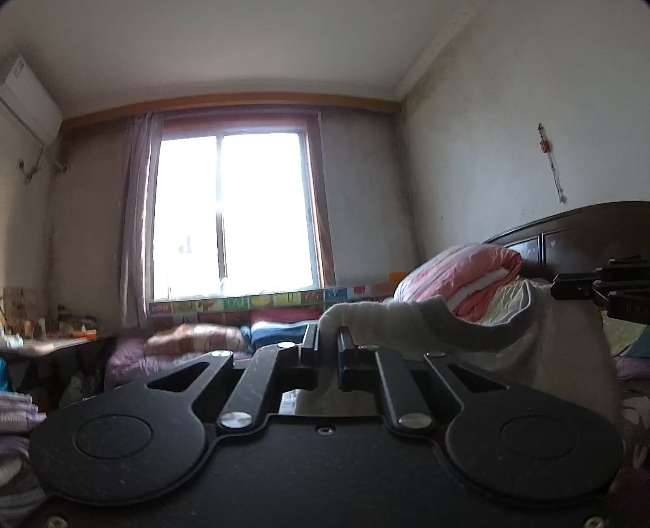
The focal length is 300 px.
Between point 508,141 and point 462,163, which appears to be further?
point 462,163

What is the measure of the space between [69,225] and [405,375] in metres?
2.448

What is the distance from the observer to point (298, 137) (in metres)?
2.190

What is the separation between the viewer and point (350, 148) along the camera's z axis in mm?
2226

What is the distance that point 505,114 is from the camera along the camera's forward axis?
1269 mm

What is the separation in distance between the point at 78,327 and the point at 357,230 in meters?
1.975

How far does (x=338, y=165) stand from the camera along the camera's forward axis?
2.183 meters

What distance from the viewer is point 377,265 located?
215.3 centimetres

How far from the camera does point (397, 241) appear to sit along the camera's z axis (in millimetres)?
2220

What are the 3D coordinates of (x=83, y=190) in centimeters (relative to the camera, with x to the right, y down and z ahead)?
(-179.2, -53.0, 163.9)

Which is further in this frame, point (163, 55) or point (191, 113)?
point (191, 113)

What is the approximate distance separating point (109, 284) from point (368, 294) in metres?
1.733

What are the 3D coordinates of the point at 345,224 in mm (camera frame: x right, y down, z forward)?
(124, -267, 2135)

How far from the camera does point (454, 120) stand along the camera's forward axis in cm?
168.8

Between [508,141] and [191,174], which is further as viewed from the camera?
[191,174]

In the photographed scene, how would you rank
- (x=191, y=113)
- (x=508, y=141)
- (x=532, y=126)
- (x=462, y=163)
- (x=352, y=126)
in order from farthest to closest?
(x=352, y=126) > (x=191, y=113) > (x=462, y=163) > (x=508, y=141) > (x=532, y=126)

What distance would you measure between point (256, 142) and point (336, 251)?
1011mm

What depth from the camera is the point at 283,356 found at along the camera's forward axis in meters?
0.097

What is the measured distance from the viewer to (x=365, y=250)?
2147mm

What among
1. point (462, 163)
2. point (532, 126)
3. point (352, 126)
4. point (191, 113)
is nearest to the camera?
point (532, 126)

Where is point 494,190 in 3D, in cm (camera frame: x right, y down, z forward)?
(93.0, -40.2, 148.1)

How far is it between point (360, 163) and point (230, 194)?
3.258 ft

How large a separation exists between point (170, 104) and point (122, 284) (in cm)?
134.3
